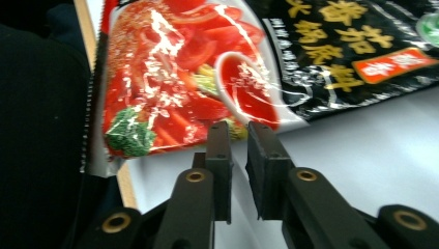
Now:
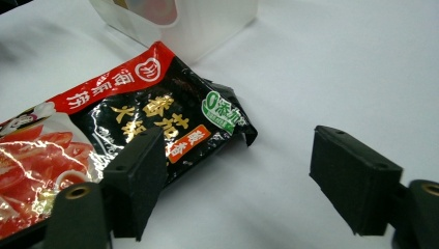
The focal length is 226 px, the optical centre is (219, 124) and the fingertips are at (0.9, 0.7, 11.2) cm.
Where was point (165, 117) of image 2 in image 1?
[353, 27]
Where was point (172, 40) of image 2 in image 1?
out of view
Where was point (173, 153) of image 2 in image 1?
[367, 71]
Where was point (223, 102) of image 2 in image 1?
out of view
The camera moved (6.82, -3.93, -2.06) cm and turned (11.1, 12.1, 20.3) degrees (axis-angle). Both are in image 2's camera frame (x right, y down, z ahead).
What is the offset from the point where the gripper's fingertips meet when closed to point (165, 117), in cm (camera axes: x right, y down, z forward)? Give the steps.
In image 1: (353, 27)
Lens distortion: small
Corrected for the turn = (353, 27) rotated by (-11.1, -12.1, -20.3) degrees = (261, 54)
Disparity in x = 261 - 165 = 96 px
Pixels from centre = 261 - 219 = 42 px
Depth = (focal length · move right - pixels from centre · move ahead) / disparity = (226 · 6.82 - 42 · (-2.06)) / 96 = (1541.32 - (-86.52)) / 96 = 1627.84 / 96 = 17.0 cm
Right of the camera = (x - centre x) · depth / focal length = (165 - 219) · 17.0 / 226 = -4.1 cm
Down from the camera = (y - centre y) · depth / focal length = (117 - 124) · 17.0 / 226 = -0.5 cm
Offset = (right, down, depth) - fingertips = (-4.1, -0.5, 17.0) - (0.9, 0.7, 11.2) = (-5.0, -1.2, 5.8) cm
Would closing now pinch that exact spot? no
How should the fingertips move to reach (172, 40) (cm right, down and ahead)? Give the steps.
In image 1: out of view, so can't triangulate
Depth by eye ≈ 21.0 cm
Right of the camera = (x - centre x) · depth / focal length = (172 - 219) · 21.0 / 226 = -4.4 cm
Down from the camera = (y - centre y) · depth / focal length = (40 - 124) · 21.0 / 226 = -7.8 cm
Offset = (right, down, depth) - fingertips = (-4.4, -7.8, 21.0) - (0.9, 0.7, 11.2) = (-5.3, -8.5, 9.8) cm
Would closing now pinch that exact spot? no
